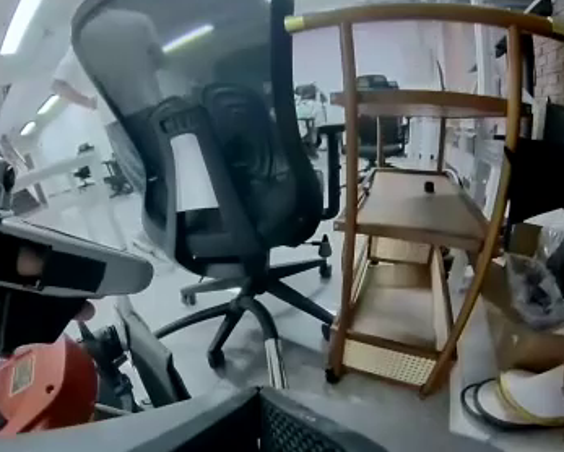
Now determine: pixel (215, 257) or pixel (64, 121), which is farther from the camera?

pixel (64, 121)

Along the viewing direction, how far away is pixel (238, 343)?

75.3cm

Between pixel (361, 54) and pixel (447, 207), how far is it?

469.0cm

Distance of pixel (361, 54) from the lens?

397.2cm

